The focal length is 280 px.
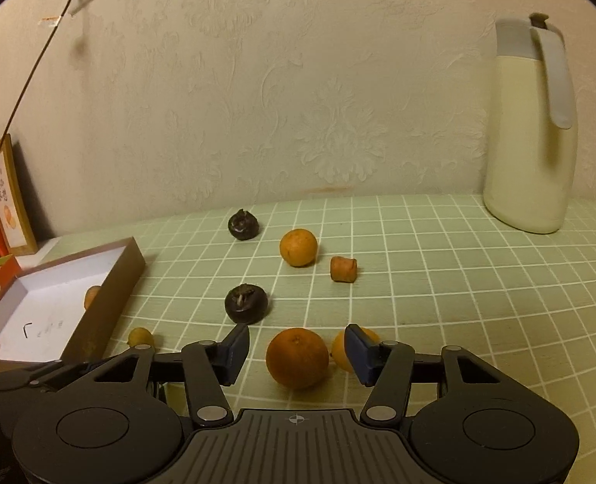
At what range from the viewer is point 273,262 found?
0.32 metres

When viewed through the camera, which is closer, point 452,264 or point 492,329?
point 492,329

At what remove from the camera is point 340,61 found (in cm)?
34.2

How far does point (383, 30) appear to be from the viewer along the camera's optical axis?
0.30m

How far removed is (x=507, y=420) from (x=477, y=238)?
0.30 metres

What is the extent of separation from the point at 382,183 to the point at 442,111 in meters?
0.15

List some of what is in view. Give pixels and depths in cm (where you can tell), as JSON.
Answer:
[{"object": "large orange", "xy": [298, 356], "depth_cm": 17.1}, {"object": "smaller orange fruit", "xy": [338, 350]}, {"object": "cream jug", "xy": [529, 130], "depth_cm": 22.5}]

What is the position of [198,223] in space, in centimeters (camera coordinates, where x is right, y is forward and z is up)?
(-15.6, 43.3, 3.0)

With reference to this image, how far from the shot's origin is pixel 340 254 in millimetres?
310

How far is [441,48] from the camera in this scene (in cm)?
30.0

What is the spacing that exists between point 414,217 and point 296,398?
0.27m

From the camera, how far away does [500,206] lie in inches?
12.01

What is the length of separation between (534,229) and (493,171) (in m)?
0.09

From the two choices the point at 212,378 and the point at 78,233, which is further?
the point at 78,233

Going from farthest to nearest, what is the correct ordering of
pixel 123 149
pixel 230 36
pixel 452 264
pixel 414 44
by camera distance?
pixel 123 149
pixel 230 36
pixel 414 44
pixel 452 264

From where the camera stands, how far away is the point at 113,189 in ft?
1.66

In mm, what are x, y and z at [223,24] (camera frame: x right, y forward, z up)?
(-107, 326, 324)

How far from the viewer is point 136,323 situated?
10.46 inches
